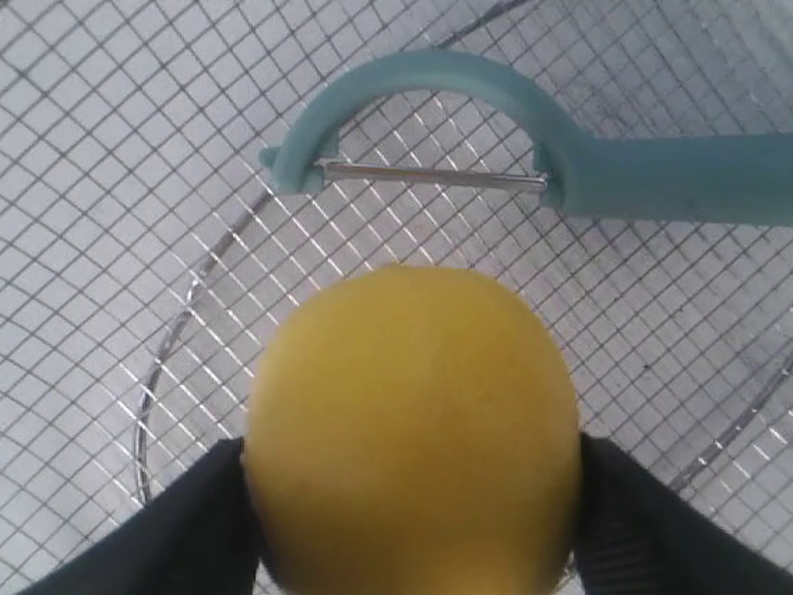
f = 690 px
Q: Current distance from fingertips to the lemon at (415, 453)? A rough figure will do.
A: The straight-line distance between the gripper tips and the lemon at (415, 453) is 3 centimetres.
